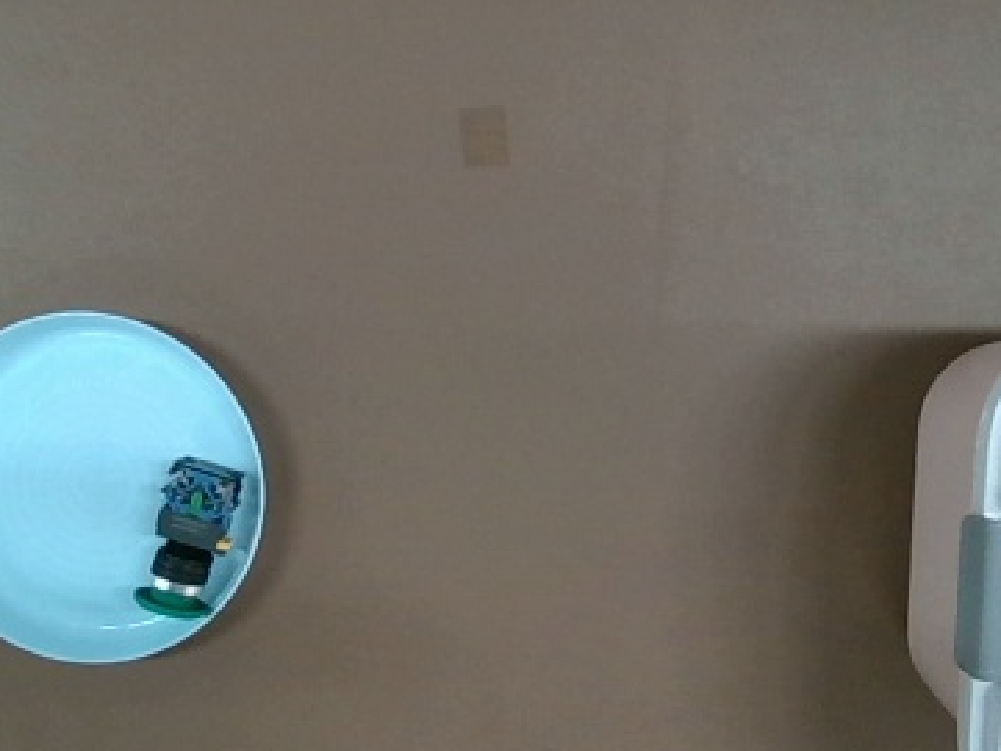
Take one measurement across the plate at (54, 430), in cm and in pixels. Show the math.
Actual size ≈ 18.3 cm
Edge pixels: (87, 314), (87, 660)
Size in the image = 660 − 314 = 346 px
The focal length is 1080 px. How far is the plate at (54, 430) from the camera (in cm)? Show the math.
Depth = focal length × actual size ÷ size in the image = 1080 × 18.3 ÷ 346 = 57.1 cm
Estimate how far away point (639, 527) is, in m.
0.569
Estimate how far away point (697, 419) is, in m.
0.562
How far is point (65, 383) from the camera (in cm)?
56.4
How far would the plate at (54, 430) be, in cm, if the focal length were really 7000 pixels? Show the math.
Depth = focal length × actual size ÷ size in the image = 7000 × 18.3 ÷ 346 = 370.2 cm
